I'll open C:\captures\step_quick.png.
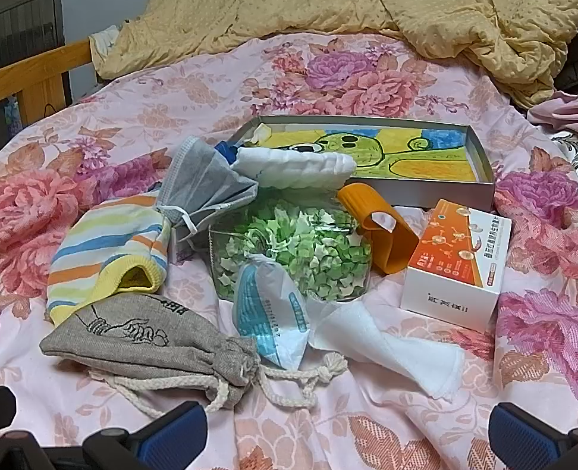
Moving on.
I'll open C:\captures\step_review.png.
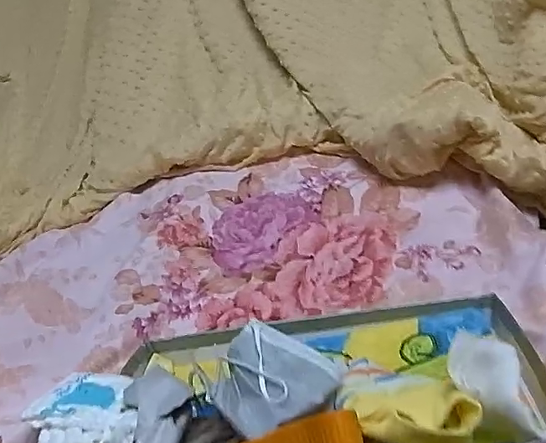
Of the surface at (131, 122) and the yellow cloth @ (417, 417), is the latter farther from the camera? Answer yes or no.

no

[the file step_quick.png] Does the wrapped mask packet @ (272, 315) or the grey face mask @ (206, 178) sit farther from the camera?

the grey face mask

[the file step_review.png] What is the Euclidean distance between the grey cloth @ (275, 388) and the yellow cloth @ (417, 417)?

9.5 centimeters

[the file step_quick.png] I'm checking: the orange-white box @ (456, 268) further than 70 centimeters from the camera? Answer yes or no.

no

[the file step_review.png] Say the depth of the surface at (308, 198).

77.7 centimeters

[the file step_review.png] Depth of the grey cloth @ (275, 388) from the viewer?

39.7 centimeters

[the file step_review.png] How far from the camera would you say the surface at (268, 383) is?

40.1 centimeters

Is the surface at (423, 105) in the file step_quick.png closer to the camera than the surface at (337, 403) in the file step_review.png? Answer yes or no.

no

